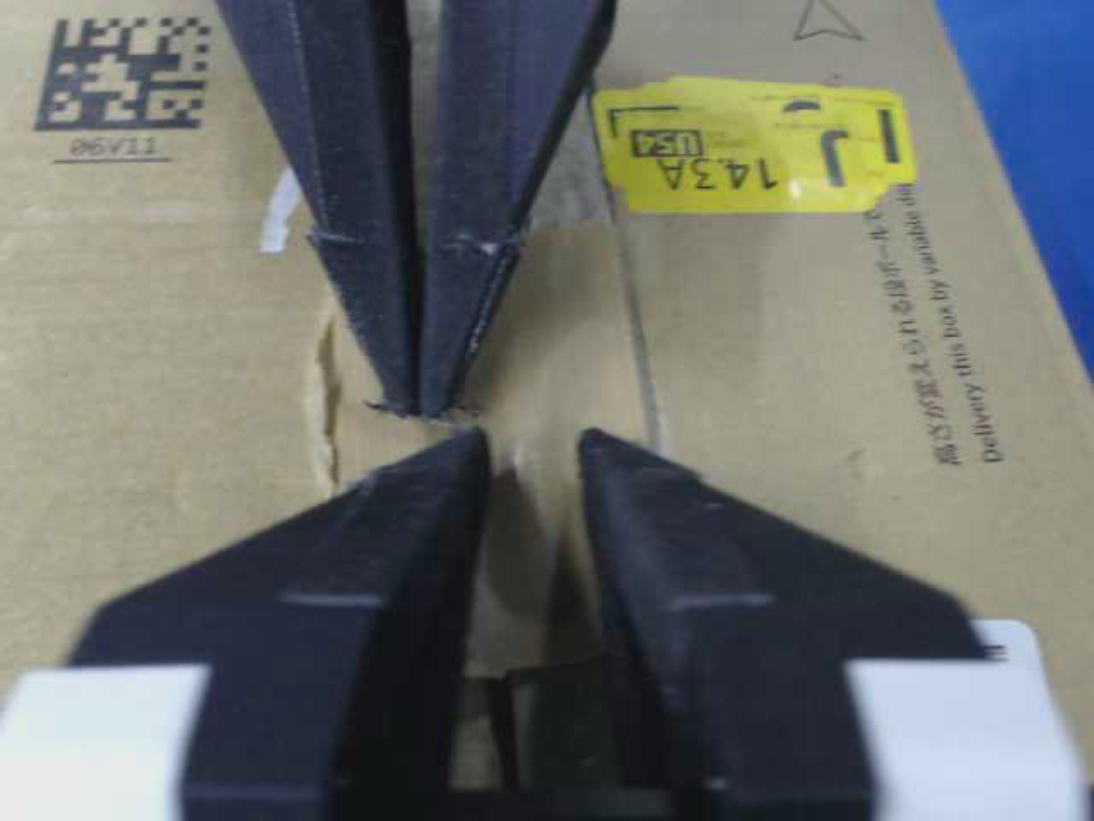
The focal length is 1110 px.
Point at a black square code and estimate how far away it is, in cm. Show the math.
Position in the image: (125, 72)
Endpoints: (45, 72), (209, 72)
Size in the image = 209 - 45 = 164 px
Real size ≈ 3.1 cm
Distance from the camera = focal length · real size / size in the image = 1110 · 3.1 / 164 = 21.0 cm
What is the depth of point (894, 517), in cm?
17.4
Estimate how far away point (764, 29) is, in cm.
22.6
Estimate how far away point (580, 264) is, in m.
0.192
